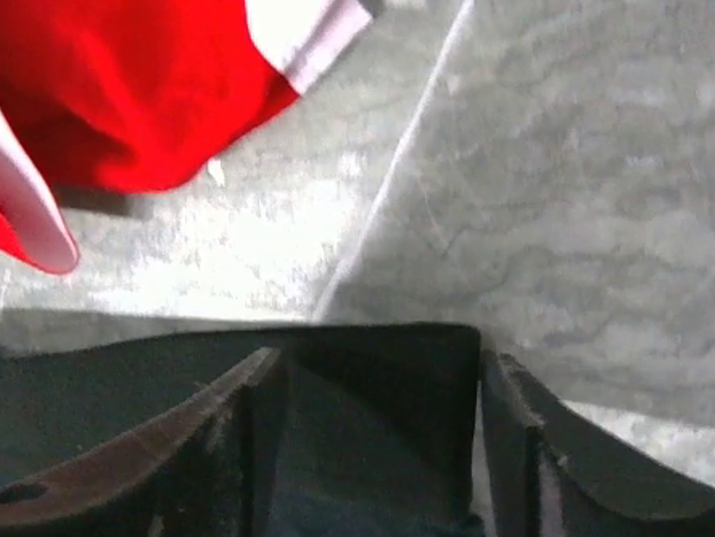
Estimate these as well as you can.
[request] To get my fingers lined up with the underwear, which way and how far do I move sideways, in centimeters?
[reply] left 6.5
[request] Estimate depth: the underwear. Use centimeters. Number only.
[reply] 12.4
